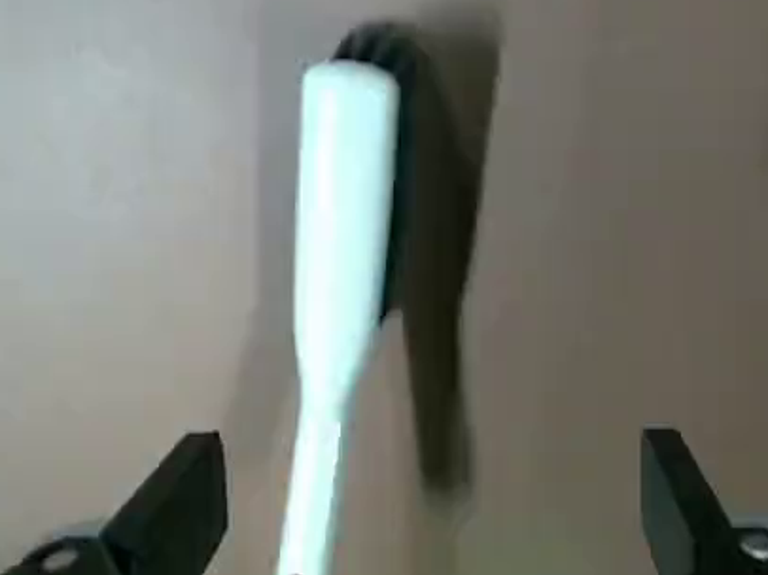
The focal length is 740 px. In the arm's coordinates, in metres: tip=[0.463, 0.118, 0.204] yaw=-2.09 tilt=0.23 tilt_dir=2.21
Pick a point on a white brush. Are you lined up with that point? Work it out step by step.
White brush: pixel (349, 99)
Going straight down, the gripper lands at: (502, 161)
Error right in the image ≈ -0.056 m
Error up in the image ≈ 0.042 m
Image right, in the arm's axes = (cos(yaw), sin(yaw)) = (cos(-2.09), sin(-2.09)) = (-0.496, -0.868)
Image up, in the arm's axes = (-sin(yaw), cos(yaw)) = (0.868, -0.496)
Move = error right × image right + error up × image up = -0.056 × (-0.496, -0.868) + 0.042 × (0.868, -0.496) = (0.064, 0.028) m
Target = tip + move = (0.463, 0.118) + (0.064, 0.028) = (0.527, 0.146) m
Distance to move = √(0.064² + 0.028²) = 0.070 m
Lined up (within 0.02 m)? 0.070 ≥ 0.02, so no
